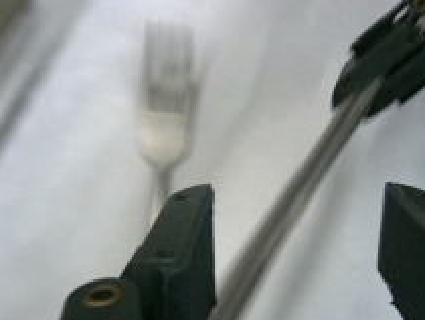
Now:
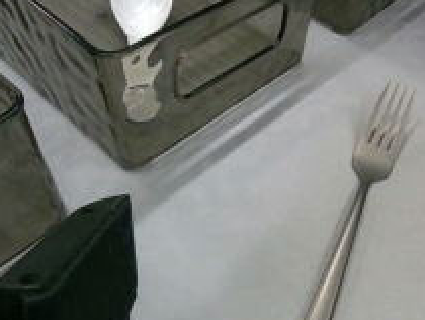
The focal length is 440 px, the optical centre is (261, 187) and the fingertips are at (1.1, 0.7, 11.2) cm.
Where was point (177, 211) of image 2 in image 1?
out of view
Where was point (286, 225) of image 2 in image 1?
[81, 267]
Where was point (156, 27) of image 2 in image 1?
out of view
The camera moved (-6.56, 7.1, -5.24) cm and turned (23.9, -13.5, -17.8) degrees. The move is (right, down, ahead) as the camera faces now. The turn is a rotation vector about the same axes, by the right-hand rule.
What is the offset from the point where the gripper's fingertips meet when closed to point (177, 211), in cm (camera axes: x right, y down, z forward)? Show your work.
Same point in image 1: out of view, so can't triangulate
Estimated depth ≈ 22.4 cm
Right of the camera = (x - centre x) · depth / focal length = (177 - 261) · 22.4 / 440 = -4.3 cm
Down from the camera = (y - centre y) · depth / focal length = (211 - 187) · 22.4 / 440 = 1.2 cm
From the fingertips = (right, down, depth) - fingertips = (-4.3, 1.2, 22.4) - (1.1, 0.7, 11.2) = (-5.4, 0.5, 11.2) cm
Would closing now pinch that exact spot? no
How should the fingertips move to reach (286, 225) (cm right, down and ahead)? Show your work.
Same point in image 1: (81, 267)
Lens distortion: small
Corrected for the turn = (81, 267) rotated by (-23.9, 13.5, 17.8) degrees = (129, 415)
Shift in y = 415 - 225 = 190 px
Pixels from centre = 415 - 187 = 228 px
Depth = (focal length · move down - pixels from centre · move ahead) / shift = (440 · 7.1 - 228 · (-5.24)) / 190 = (3124 - (-1194.72)) / 190 = 4318.72 / 190 = 22.7 cm
Right of the camera = (x - centre x) · depth / focal length = (286 - 261) · 22.7 / 440 = 1.3 cm
Down from the camera = (y - centre y) · depth / focal length = (225 - 187) · 22.7 / 440 = 2.0 cm
From the fingertips = (right, down, depth) - fingertips = (1.3, 2.0, 22.7) - (1.1, 0.7, 11.2) = (0.2, 1.3, 11.5) cm
Would closing now pinch that exact spot? no
